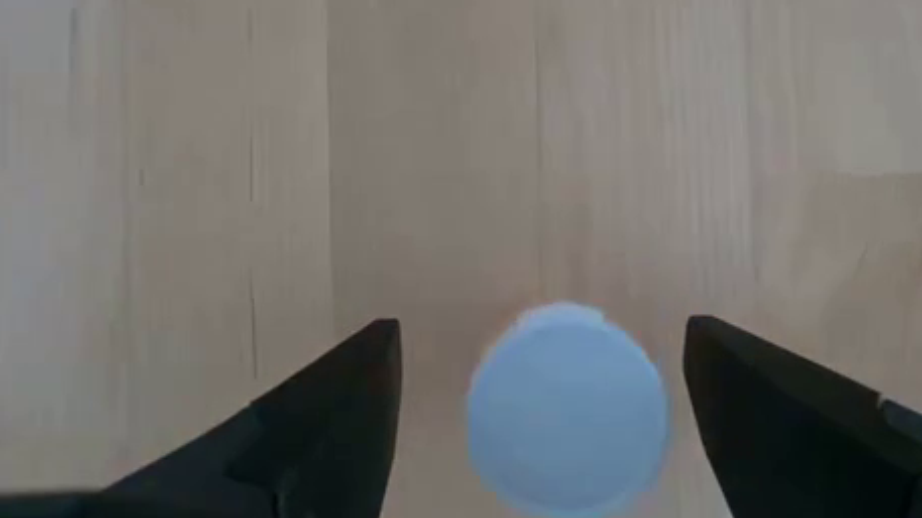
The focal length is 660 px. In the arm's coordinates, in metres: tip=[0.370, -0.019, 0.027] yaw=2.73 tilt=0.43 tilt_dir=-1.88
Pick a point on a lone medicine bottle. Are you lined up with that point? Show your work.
Lone medicine bottle: pixel (567, 412)
Going straight down, the gripper lands at: (561, 352)
Error right in the picture ~ 0.000 m
Error up in the picture ~ -0.004 m
Picture right, in the arm's axes = (cos(yaw), sin(yaw)) = (cos(2.73), sin(2.73)) = (-0.916, 0.400)
Picture up, in the arm's axes = (-sin(yaw), cos(yaw)) = (-0.400, -0.916)
Move = error right * picture right + error up * picture up = 0.000 * (-0.916, 0.400) + (-0.004) * (-0.400, -0.916) = (0.002, 0.004) m
Goal = tip + move = (0.370, -0.019) + (0.002, 0.004) = (0.372, -0.015) m
Length of the move = sqrt(0.002**2 + 0.004**2) = 0.004 m
Lined up (within 0.02 m)? 0.004 < 0.02, so yes
